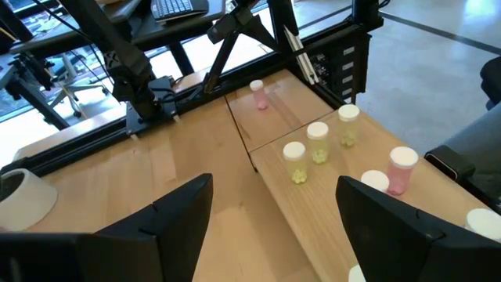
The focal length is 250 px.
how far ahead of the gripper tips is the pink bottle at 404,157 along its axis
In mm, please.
About 152 millimetres.

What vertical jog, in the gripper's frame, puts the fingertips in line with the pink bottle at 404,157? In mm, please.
50 millimetres down.

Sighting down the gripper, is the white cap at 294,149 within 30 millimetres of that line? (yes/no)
No.

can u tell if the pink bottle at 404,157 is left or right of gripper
Right.

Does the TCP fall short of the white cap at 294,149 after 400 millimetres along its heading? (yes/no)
No.

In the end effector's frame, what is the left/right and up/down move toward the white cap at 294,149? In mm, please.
41 millimetres right, then 58 millimetres down.

